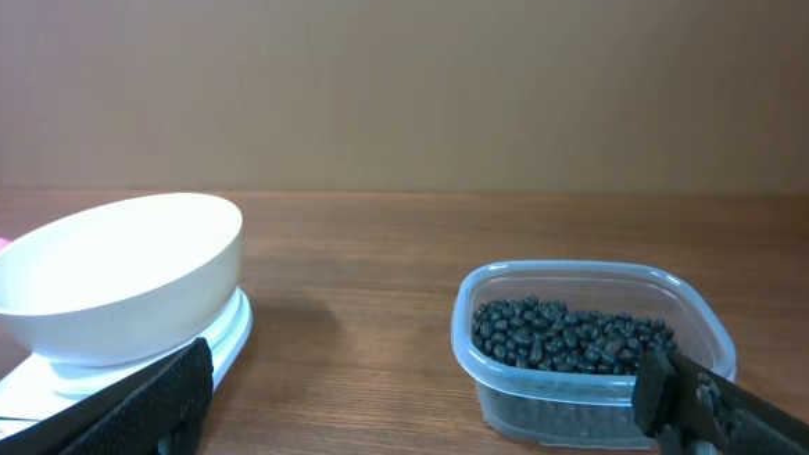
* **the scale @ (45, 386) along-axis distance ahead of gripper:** 15.6 cm
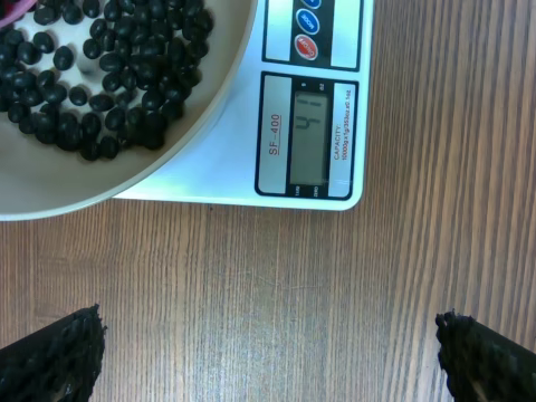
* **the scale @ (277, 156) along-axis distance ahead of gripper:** 12.0 cm
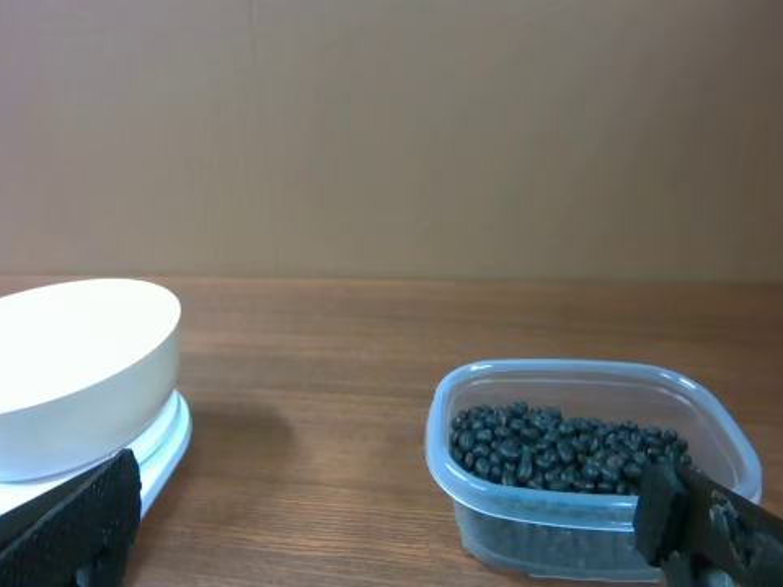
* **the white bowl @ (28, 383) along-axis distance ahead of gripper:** 23.8 cm
